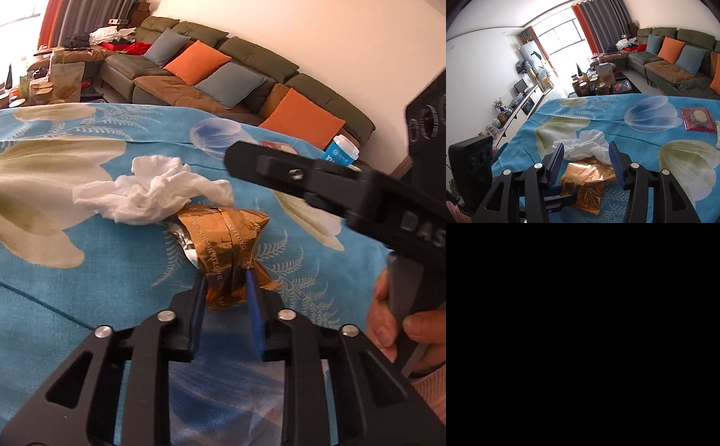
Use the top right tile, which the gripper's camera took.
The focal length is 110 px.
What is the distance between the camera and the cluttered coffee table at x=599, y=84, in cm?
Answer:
91.7 centimetres
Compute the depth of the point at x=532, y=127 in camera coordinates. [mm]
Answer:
329 millimetres
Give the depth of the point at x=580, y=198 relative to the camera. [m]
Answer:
0.111 metres
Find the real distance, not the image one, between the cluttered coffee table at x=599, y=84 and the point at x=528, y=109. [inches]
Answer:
73.5 inches
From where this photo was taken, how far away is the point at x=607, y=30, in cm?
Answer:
269.3 centimetres
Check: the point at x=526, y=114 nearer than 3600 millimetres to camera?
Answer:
yep
